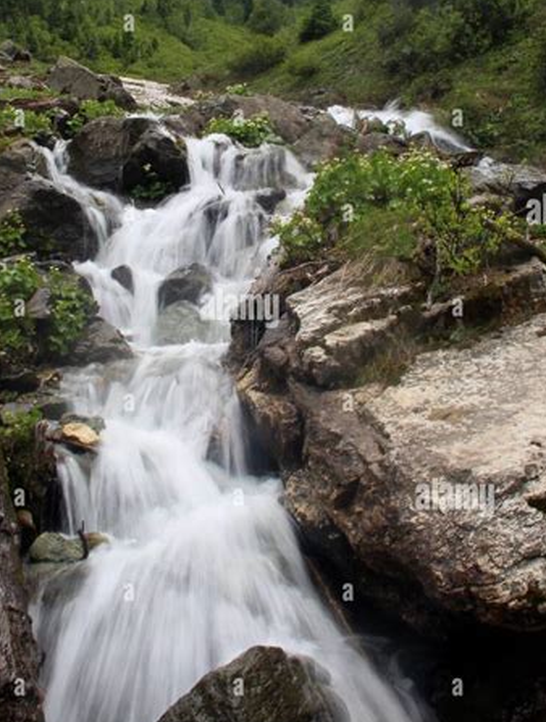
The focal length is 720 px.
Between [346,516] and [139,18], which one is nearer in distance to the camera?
[346,516]

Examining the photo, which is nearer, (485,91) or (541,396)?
(541,396)

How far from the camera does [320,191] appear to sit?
31.3 ft

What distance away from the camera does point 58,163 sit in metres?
15.3

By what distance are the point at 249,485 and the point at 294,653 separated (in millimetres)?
2384

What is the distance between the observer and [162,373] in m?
10.2

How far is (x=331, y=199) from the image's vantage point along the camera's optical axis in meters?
9.49

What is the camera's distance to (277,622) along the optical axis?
673cm

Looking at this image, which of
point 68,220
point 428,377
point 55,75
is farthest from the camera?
point 55,75

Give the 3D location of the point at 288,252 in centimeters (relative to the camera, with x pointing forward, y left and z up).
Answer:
(988, -21, 150)

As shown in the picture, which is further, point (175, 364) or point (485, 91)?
point (485, 91)

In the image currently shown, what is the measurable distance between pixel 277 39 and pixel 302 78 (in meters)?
6.28

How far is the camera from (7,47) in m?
35.2

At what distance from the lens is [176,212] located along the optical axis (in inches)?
576

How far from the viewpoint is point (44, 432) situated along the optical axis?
299 inches

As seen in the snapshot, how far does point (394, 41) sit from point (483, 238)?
24178 millimetres

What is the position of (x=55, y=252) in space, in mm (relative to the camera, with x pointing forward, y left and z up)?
(12434, 3836, 1913)

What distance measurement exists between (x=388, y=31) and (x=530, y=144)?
12.9 meters

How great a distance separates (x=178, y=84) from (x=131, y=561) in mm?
35452

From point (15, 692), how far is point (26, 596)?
1024 millimetres

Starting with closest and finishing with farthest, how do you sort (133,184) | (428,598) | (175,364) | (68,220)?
(428,598) → (175,364) → (68,220) → (133,184)

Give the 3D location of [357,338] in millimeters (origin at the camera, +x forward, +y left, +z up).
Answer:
(7323, -857, 233)

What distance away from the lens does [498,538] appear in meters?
5.27
